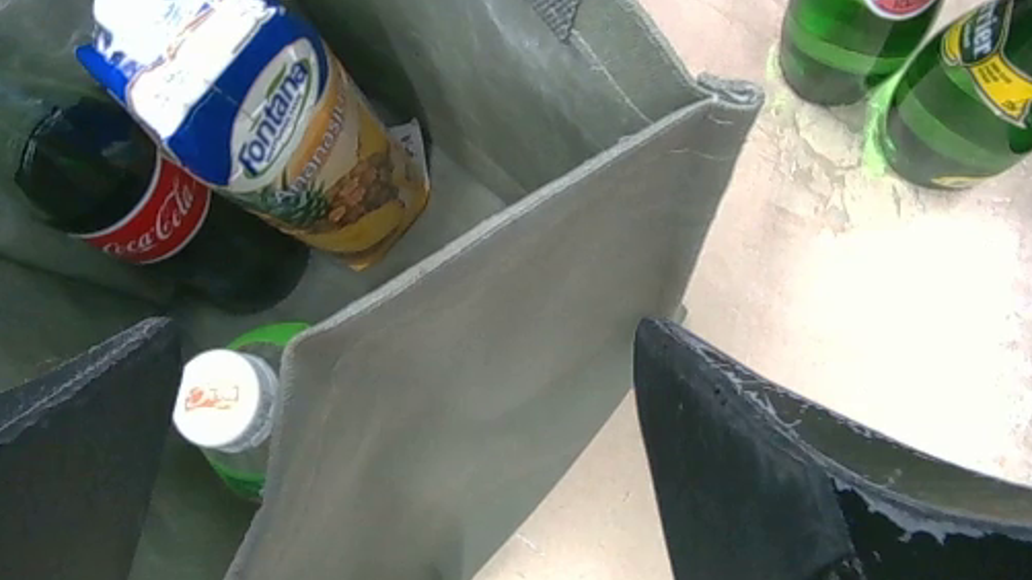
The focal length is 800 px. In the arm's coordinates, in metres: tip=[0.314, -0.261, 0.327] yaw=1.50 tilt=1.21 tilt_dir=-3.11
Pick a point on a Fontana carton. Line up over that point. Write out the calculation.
Fontana carton: at (266, 118)
Where the gripper would land: (567, 446)
Gap right in the picture: about -0.091 m
Gap up in the picture: about 0.111 m
Picture right, in the arm's axes = (cos(yaw), sin(yaw)) = (cos(1.50), sin(1.50)) = (0.071, 0.997)
Picture up, in the arm's axes = (-sin(yaw), cos(yaw)) = (-0.997, 0.071)
Move = gap right * picture right + gap up * picture up = -0.091 * (0.071, 0.997) + 0.111 * (-0.997, 0.071) = (-0.117, -0.083) m
New position = tip + move = (0.314, -0.261) + (-0.117, -0.083) = (0.197, -0.344) m
Distance to move = sqrt((-0.117)^2 + (-0.083)^2) = 0.143 m
Lined up before moving (within 0.02 m)? 0.143 >= 0.02, so no
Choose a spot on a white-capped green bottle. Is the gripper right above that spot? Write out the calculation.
White-capped green bottle: at (231, 404)
Where the gripper would land: (567, 446)
Gap right in the picture: about -0.082 m
Gap up in the picture: about 0.001 m
Picture right, in the arm's axes = (cos(yaw), sin(yaw)) = (cos(1.50), sin(1.50)) = (0.071, 0.997)
Picture up, in the arm's axes = (-sin(yaw), cos(yaw)) = (-0.997, 0.071)
Move = gap right * picture right + gap up * picture up = -0.082 * (0.071, 0.997) + 0.001 * (-0.997, 0.071) = (-0.007, -0.082) m
New position = tip + move = (0.314, -0.261) + (-0.007, -0.082) = (0.307, -0.343) m
Distance to move = sqrt((-0.007)^2 + (-0.082)^2) = 0.082 m
Lined up (within 0.02 m)? 0.082 >= 0.02, so no
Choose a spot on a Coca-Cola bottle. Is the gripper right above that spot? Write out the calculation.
Coca-Cola bottle: at (91, 161)
Where the gripper would land: (567, 446)
Gap right in the picture: about -0.166 m
Gap up in the picture: about 0.101 m
Picture right, in the arm's axes = (cos(yaw), sin(yaw)) = (cos(1.50), sin(1.50)) = (0.071, 0.997)
Picture up, in the arm's axes = (-sin(yaw), cos(yaw)) = (-0.997, 0.071)
Move = gap right * picture right + gap up * picture up = -0.166 * (0.071, 0.997) + 0.101 * (-0.997, 0.071) = (-0.112, -0.158) m
New position = tip + move = (0.314, -0.261) + (-0.112, -0.158) = (0.202, -0.419) m
Distance to move = sqrt((-0.112)^2 + (-0.158)^2) = 0.194 m
Lined up (within 0.02 m)? 0.194 >= 0.02, so no
